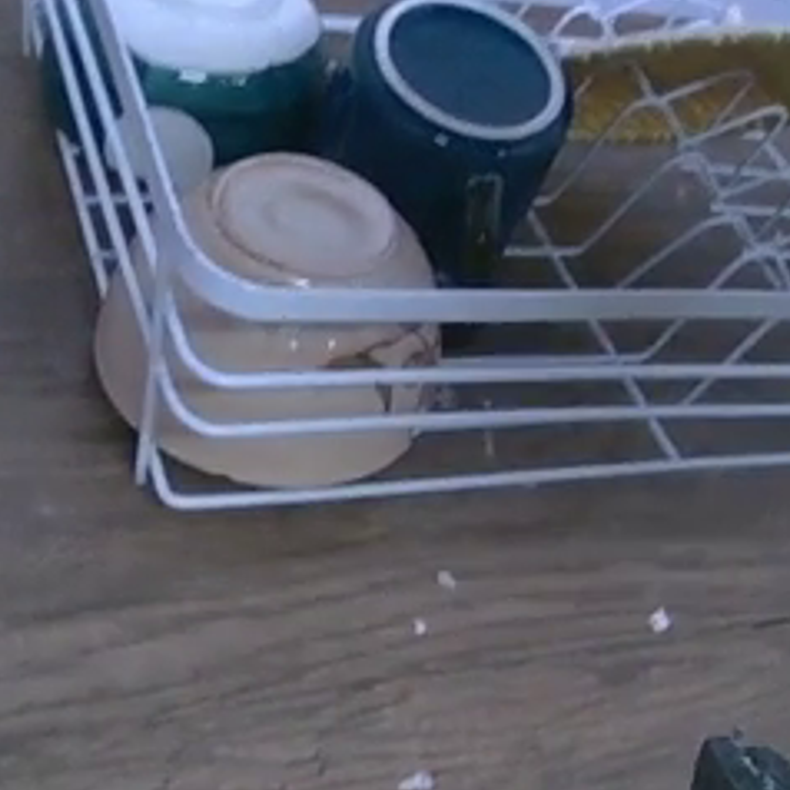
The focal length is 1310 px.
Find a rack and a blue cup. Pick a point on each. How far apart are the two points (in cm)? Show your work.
Rack: at (698, 310), depth ≈ 38.1 cm
Blue cup: at (449, 111), depth ≈ 43.9 cm
Offset across the image ≈ 9.6 cm
Depth offset = 43.9 - 38.1 = 5.8 cm
Straight-line distance = √(offset across the image² + depth offset²) = √(9.6² + 5.8²) = 11.2 cm
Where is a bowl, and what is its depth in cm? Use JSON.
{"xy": [277, 214], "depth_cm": 40.6}
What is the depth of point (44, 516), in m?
0.40
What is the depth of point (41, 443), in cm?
41.5
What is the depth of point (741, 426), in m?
0.53
